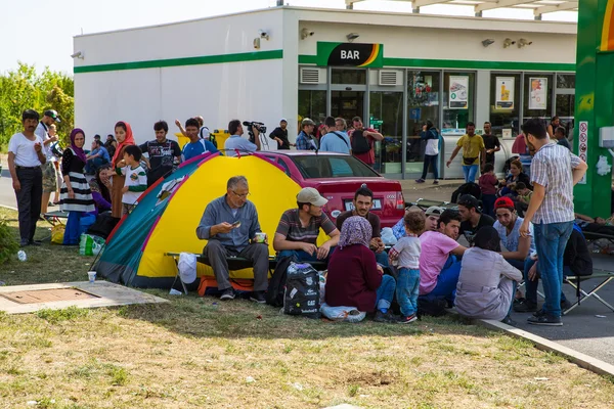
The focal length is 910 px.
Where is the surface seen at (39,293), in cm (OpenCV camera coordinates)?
(-262, 88, 893)

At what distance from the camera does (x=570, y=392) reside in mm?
6363

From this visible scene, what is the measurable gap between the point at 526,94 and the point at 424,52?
12.4 feet

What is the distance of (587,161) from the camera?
1396 cm

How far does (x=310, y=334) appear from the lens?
780cm

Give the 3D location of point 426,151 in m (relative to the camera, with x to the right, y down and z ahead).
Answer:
(3.20, -1.41, 24.47)

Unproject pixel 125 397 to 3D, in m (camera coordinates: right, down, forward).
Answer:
(-1.14, 1.21, 5.73)

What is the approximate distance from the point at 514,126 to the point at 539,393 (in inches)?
815

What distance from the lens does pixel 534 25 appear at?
84.9 ft

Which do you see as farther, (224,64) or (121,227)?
(224,64)

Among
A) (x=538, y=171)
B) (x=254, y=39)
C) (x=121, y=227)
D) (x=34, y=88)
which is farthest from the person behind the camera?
(x=34, y=88)

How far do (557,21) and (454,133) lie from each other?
14.9 feet

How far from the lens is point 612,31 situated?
13594 millimetres

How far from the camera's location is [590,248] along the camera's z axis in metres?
13.1

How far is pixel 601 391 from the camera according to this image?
639cm

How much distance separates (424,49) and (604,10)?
11257 millimetres

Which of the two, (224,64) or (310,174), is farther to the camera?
(224,64)

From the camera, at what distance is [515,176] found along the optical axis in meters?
14.6

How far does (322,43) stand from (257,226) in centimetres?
1401

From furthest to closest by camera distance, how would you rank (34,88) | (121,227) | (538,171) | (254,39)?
(34,88) > (254,39) > (121,227) > (538,171)

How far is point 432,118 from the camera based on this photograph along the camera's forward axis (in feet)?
83.1

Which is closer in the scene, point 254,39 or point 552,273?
point 552,273

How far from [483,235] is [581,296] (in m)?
1.85
